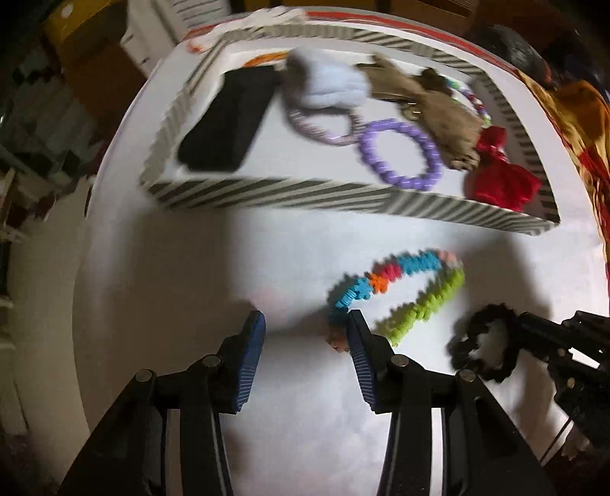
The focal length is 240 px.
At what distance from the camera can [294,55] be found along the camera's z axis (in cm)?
13.2

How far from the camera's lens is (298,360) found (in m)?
0.12

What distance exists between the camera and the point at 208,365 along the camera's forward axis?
0.07 m

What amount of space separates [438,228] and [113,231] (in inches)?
9.86

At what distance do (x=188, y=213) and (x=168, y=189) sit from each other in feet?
0.09

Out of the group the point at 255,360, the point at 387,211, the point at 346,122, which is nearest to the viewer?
the point at 255,360

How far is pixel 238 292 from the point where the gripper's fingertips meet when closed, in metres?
0.04

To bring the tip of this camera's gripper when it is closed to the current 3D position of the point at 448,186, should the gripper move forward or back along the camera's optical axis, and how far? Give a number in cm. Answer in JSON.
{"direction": "forward", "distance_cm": 2.1}

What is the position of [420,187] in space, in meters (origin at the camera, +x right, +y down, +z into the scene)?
(0.082, -0.049, 0.148)

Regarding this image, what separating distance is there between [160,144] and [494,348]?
0.28 m

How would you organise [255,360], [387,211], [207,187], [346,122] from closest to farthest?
[255,360] < [207,187] < [387,211] < [346,122]

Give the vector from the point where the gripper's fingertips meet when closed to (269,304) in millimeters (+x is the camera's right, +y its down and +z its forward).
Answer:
(-21, -7, 1)

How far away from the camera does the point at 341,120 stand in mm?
164

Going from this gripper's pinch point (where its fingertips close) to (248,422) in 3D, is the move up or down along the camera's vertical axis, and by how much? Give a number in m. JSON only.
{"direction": "down", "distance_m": 0.066}

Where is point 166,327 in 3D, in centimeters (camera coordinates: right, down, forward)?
(-9.0, 4.6, 12.7)

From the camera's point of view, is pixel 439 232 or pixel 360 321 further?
pixel 439 232

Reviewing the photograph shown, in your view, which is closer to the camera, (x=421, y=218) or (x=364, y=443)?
(x=364, y=443)

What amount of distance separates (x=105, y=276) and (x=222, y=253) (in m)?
0.11

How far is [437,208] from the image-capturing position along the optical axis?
0.12 meters

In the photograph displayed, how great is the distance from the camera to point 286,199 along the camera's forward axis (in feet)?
0.43

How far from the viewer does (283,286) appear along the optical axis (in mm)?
134

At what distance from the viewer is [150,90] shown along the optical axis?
189 mm

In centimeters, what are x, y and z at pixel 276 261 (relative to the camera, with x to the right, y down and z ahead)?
(-1.8, 0.3, 13.8)

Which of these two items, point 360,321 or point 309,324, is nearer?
point 360,321

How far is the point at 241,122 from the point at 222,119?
0.051 feet

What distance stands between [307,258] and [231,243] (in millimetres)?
48

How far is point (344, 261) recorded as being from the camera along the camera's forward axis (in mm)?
138
